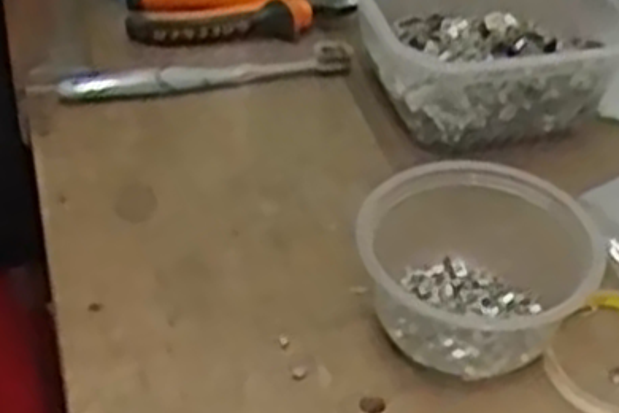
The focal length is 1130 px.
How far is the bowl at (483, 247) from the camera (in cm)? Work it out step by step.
Opposite edges: (359, 256), (607, 256)
Actual span ~ 12.1 cm
Span in the image = 607 - 359 = 248 px
Depth = focal length * actual span / span in the image = 1130 * 12.1 / 248 = 55.1 cm
